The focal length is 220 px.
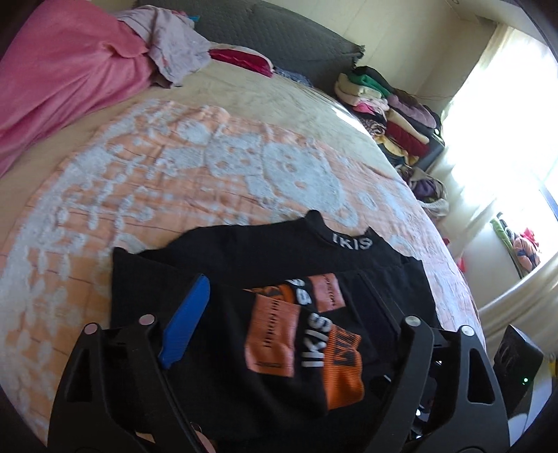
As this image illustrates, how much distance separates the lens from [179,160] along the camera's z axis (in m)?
0.30

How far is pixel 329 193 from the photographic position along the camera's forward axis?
419 mm

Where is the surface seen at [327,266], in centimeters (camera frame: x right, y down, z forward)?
(6.3, 5.6, 26.5)

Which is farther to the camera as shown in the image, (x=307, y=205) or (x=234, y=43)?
(x=234, y=43)

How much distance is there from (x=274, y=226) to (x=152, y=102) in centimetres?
42.8

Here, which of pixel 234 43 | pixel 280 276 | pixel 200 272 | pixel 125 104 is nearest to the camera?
pixel 200 272

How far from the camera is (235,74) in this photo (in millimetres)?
881

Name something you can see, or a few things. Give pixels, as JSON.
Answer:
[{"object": "grey headboard", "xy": [279, 31]}, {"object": "crumpled pale garment", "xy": [174, 41]}, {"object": "pink blanket", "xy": [59, 80]}]

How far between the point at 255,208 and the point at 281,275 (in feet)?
0.36

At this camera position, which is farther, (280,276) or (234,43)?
(234,43)

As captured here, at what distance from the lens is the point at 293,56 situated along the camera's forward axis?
143.6cm

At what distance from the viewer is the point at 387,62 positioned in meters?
1.64

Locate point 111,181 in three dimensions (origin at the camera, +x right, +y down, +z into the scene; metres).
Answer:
(-0.216, -0.053, 0.213)

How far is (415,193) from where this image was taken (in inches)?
53.89

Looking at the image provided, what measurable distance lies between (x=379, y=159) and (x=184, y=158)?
795 millimetres

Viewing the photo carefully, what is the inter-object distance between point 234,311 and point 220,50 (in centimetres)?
155.1

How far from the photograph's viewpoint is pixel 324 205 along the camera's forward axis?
0.38 m

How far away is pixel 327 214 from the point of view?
366 millimetres
